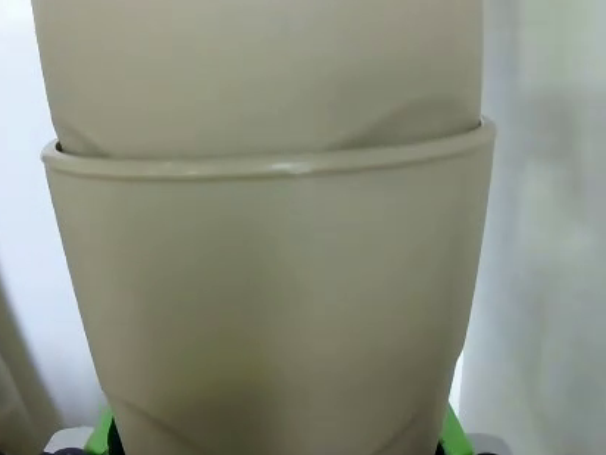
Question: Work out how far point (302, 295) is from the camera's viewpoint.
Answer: 6.5cm

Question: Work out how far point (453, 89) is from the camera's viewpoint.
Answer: 6.7cm

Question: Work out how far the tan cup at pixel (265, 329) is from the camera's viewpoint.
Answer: 6.6cm

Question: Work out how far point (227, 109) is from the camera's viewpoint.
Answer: 5.7cm

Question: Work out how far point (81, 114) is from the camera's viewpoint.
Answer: 6.2cm

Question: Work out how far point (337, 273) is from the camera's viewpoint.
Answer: 6.4cm

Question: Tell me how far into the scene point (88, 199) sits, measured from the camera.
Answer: 6.3cm

